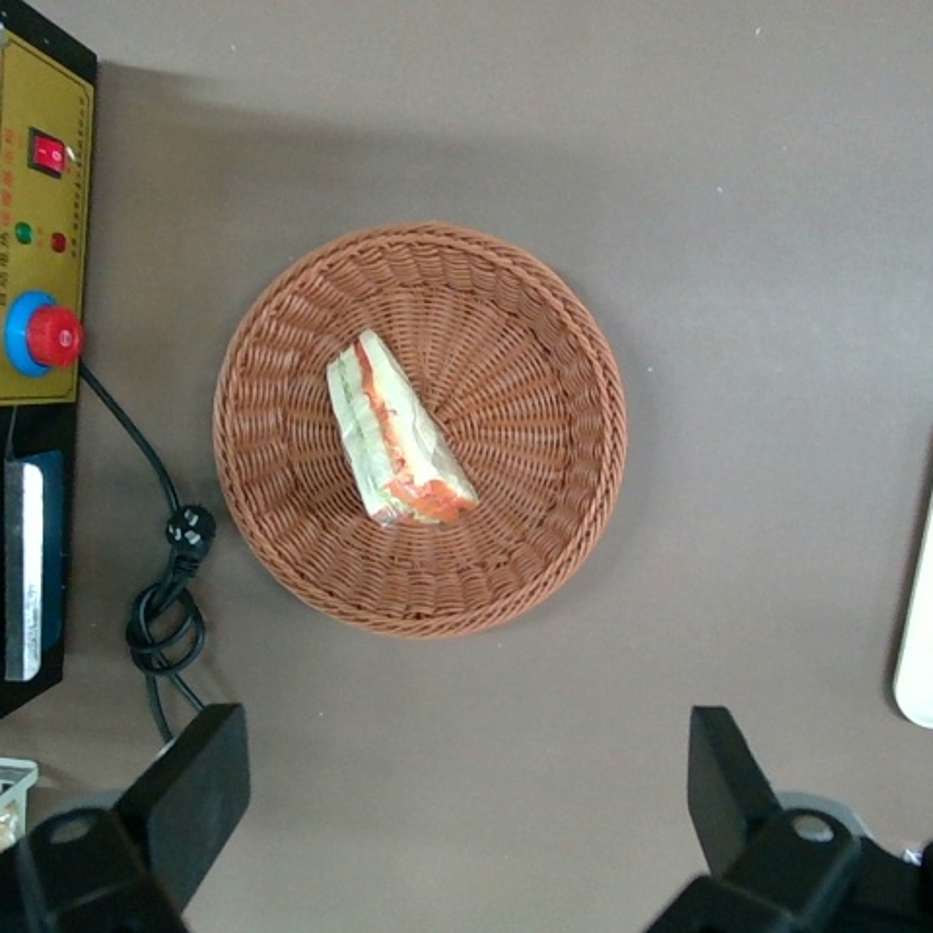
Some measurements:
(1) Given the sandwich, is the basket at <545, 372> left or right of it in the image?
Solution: Right
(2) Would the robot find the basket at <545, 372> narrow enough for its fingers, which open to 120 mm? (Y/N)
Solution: N
